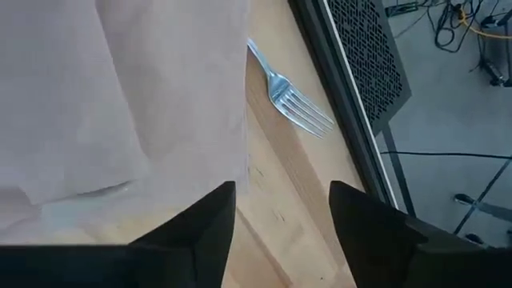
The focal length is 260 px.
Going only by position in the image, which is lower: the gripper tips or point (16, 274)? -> point (16, 274)
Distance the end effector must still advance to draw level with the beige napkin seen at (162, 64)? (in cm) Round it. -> around 10 cm
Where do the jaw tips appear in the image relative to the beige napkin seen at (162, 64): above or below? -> below
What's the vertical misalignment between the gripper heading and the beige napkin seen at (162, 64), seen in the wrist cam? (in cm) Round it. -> 5 cm up
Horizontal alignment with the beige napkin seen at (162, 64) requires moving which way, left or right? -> left
